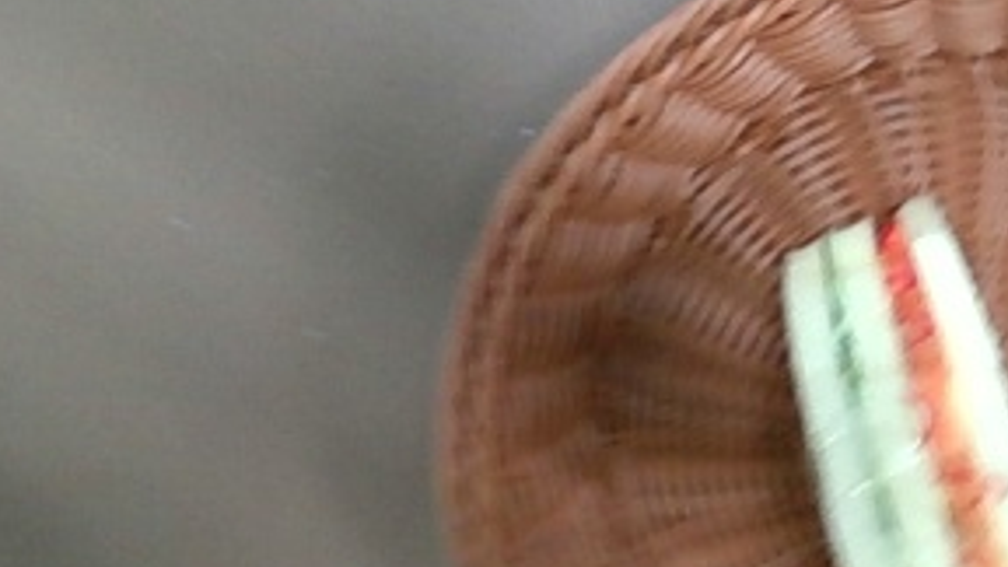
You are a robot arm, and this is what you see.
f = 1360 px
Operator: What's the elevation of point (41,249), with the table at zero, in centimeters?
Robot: Roughly 0.0 cm.
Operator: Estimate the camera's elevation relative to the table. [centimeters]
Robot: Roughly 40.1 cm.
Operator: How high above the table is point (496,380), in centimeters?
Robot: Roughly 4.9 cm.
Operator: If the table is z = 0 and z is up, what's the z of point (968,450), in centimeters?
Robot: Roughly 8.2 cm.
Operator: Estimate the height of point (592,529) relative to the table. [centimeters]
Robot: Roughly 1.8 cm.
